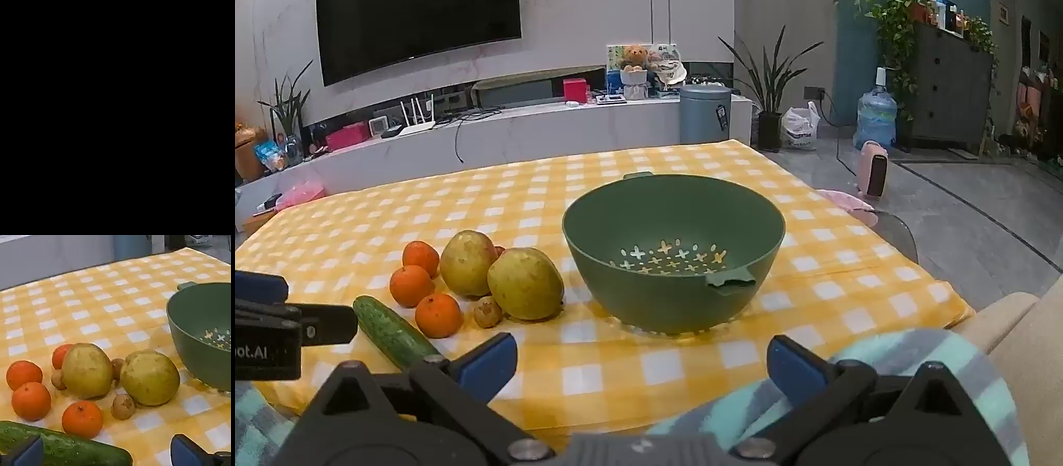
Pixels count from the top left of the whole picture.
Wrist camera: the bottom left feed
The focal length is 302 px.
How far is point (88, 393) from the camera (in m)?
0.353
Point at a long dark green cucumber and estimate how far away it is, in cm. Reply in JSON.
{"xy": [60, 449], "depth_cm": 27.5}
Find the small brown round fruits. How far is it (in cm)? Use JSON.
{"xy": [123, 407], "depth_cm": 33.4}
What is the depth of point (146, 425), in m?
0.334
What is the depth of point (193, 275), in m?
0.664
